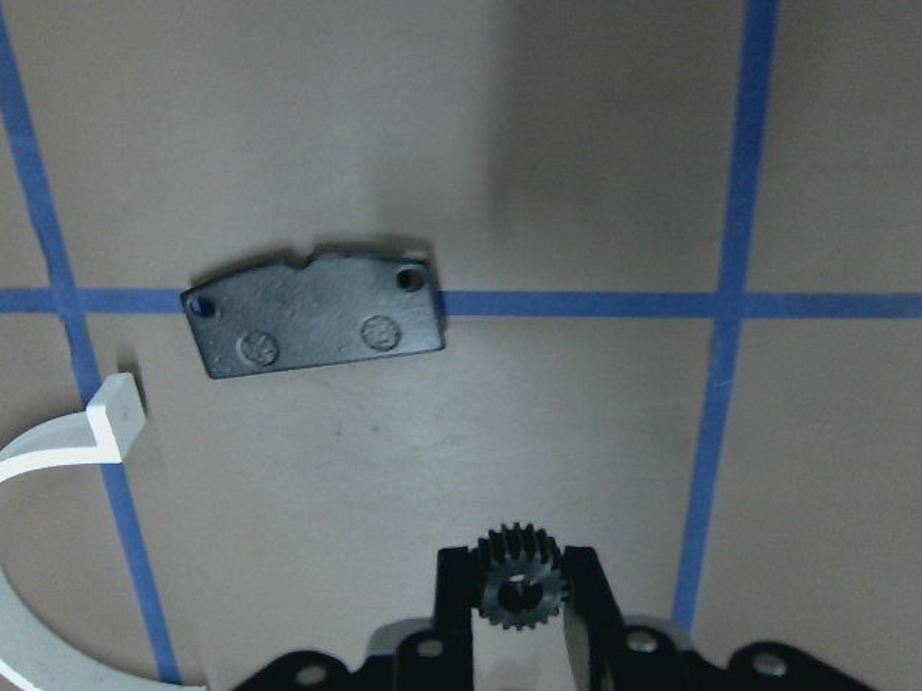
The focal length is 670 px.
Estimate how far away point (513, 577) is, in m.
0.145
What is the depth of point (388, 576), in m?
0.295
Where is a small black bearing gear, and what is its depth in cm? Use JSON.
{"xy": [523, 583], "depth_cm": 14.5}
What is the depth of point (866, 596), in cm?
29.5
